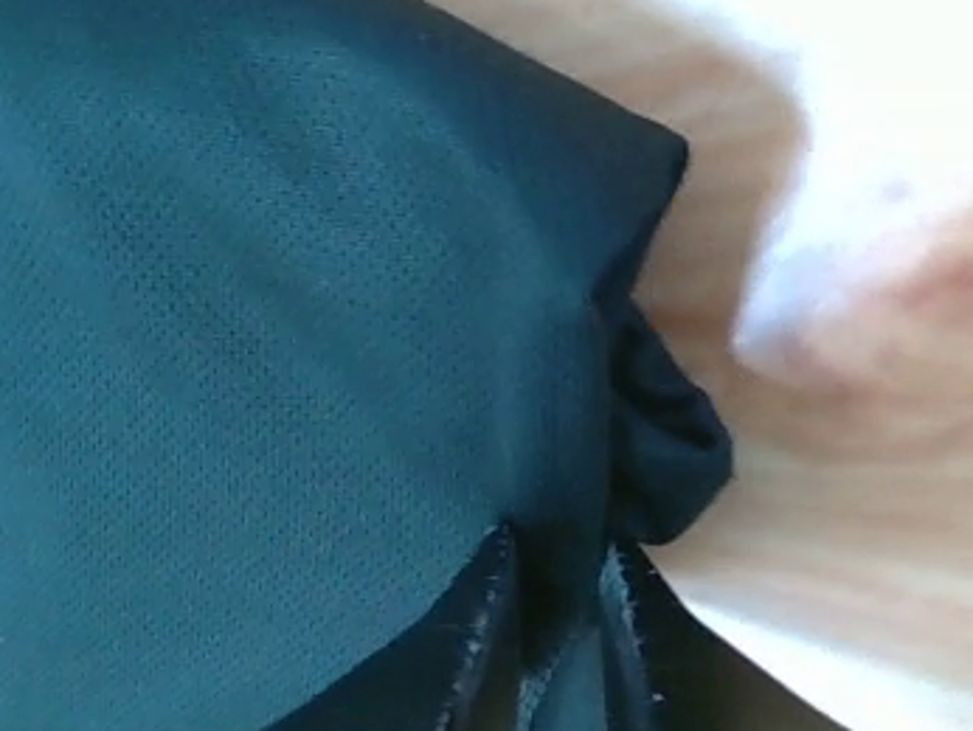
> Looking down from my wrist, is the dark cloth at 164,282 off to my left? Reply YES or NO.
YES
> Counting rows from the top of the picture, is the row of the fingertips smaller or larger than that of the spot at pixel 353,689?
smaller
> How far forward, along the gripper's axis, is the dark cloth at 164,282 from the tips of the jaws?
34 millimeters
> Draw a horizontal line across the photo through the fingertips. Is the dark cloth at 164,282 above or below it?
above
